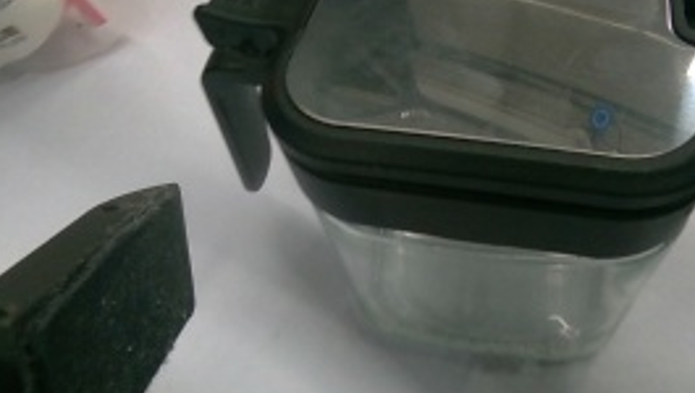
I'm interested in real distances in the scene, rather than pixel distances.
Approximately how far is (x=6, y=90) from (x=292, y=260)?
0.15 metres

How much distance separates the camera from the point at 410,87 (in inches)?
3.51

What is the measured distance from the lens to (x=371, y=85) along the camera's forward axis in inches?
3.57

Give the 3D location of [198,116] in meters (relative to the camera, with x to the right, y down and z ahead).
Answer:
(-0.054, -0.030, 0.216)

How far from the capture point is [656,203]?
0.08 m

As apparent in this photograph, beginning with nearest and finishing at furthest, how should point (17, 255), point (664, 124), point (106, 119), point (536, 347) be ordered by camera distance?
1. point (664, 124)
2. point (536, 347)
3. point (17, 255)
4. point (106, 119)

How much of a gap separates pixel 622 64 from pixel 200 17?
7.5 centimetres

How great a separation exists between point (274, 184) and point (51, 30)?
109mm

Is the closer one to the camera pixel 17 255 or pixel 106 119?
pixel 17 255

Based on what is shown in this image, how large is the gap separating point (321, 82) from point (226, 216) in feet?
0.35

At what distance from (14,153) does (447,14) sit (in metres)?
0.19

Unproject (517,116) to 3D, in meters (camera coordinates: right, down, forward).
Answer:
(0.026, -0.012, 0.083)

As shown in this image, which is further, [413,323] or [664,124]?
[413,323]

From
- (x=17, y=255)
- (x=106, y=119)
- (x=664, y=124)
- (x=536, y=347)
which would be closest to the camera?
(x=664, y=124)

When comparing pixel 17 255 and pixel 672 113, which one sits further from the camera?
pixel 17 255

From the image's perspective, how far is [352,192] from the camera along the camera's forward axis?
9.2 cm

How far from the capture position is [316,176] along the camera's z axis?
9.2 centimetres

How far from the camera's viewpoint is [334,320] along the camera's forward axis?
16.3 cm

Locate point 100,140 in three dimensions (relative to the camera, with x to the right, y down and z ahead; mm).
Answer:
(-88, -21, 218)

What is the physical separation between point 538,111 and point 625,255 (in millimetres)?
27

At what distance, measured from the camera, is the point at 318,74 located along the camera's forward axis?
0.09 m

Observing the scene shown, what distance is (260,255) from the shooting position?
0.18 m

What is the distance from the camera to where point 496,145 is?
0.265 feet
